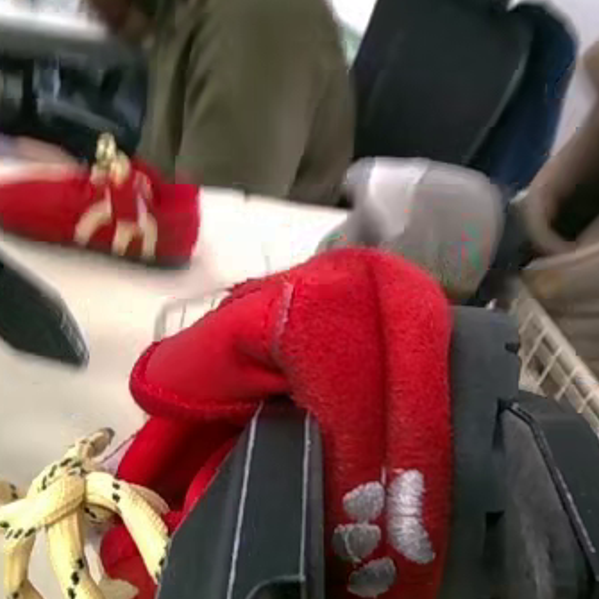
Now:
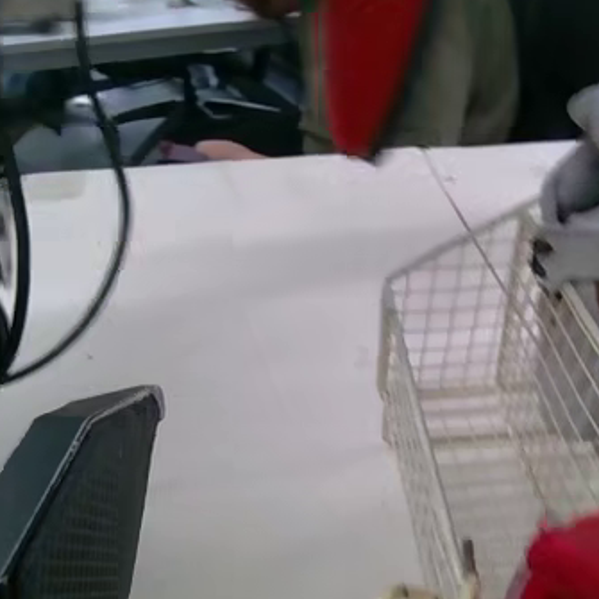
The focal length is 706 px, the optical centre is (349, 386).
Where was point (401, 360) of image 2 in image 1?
hidden
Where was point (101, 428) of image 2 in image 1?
on the gripper
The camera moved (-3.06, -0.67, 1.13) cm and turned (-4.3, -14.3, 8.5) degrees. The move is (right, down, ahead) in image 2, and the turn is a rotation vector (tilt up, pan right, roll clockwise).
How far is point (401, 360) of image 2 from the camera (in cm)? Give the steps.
Same point in image 1: hidden, so can't triangulate
Depth ≈ 33.5 cm
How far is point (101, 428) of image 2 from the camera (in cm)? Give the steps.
Same point in image 1: it moves with the camera, so can't triangulate
Depth ≈ 8.0 cm
